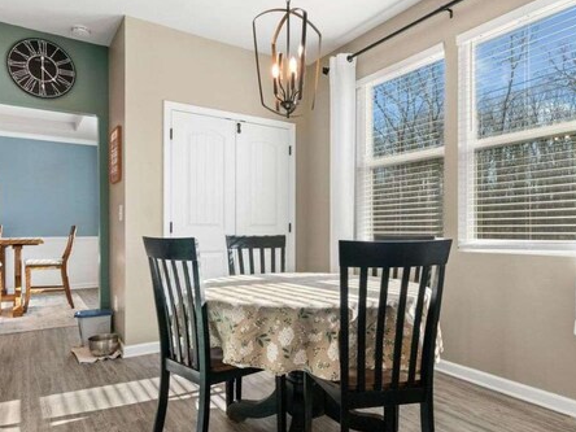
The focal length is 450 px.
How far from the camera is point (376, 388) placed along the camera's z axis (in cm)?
151

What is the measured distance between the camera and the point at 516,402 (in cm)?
247

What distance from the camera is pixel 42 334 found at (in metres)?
4.50

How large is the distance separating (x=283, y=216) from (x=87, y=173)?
4.62 m

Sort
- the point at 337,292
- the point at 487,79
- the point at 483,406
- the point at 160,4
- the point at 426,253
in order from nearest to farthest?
1. the point at 426,253
2. the point at 337,292
3. the point at 483,406
4. the point at 487,79
5. the point at 160,4

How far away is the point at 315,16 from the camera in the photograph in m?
3.69

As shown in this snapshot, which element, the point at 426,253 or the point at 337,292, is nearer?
the point at 426,253

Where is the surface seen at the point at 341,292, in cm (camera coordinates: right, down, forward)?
(18, 25, 147)

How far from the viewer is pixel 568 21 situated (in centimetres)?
242

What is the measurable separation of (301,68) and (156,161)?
7.00ft

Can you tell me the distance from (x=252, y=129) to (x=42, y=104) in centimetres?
181

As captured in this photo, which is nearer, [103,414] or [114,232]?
[103,414]

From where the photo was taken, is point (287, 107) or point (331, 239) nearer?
point (287, 107)

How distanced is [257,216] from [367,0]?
209cm

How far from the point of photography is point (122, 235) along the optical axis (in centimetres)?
384

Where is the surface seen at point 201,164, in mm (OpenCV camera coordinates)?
(-760, -459, 4115)

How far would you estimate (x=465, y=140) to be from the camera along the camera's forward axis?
2955 millimetres

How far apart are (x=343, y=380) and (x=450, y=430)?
1.05 m

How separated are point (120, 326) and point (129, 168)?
132 centimetres

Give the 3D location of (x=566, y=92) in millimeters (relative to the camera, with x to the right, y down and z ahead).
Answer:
(1548, -685, 2410)

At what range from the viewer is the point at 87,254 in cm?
764

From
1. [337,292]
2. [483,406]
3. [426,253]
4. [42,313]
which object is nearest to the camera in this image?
[426,253]

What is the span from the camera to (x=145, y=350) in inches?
148
